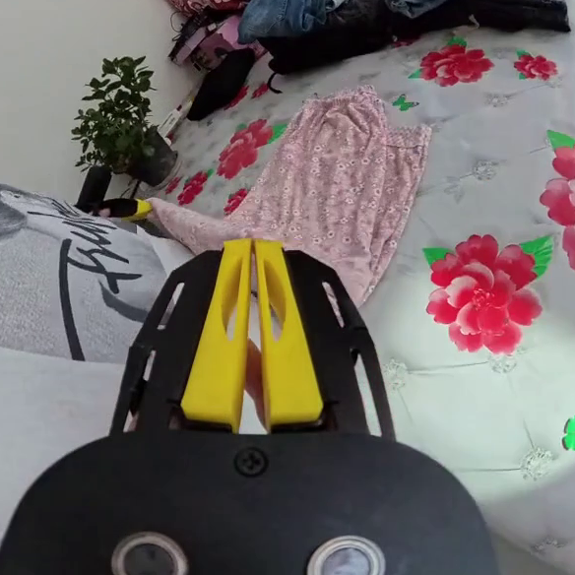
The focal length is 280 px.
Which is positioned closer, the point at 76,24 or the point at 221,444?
the point at 221,444

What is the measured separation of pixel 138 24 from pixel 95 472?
1619mm

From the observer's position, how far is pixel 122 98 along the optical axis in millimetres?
734

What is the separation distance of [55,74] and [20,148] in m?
0.37

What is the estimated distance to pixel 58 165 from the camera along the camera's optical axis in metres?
0.89

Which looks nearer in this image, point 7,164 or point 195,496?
point 195,496

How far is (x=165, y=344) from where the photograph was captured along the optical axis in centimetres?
7.2

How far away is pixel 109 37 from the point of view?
2.430ft

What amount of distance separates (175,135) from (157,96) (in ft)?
0.81

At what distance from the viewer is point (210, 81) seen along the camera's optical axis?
0.97m

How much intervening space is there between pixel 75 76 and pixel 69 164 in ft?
1.40

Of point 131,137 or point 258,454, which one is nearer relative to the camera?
point 258,454

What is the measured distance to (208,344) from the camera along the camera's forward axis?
0.07 metres

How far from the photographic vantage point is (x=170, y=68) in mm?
1039

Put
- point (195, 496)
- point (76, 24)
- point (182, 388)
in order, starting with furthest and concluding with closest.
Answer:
point (76, 24) → point (182, 388) → point (195, 496)

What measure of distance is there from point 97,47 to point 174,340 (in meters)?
1.49

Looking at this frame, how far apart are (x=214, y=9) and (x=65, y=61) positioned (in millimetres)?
728

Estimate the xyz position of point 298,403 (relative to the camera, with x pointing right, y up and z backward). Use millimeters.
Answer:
(3, -28, -65)

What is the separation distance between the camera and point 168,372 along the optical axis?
0.219 feet

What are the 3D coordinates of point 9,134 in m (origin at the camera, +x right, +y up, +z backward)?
(-1.165, 0.618, -0.647)

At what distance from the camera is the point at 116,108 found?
73.7 cm

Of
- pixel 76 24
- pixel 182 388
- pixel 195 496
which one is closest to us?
pixel 195 496

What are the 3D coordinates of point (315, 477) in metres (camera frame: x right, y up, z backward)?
(0.007, -0.037, -0.048)
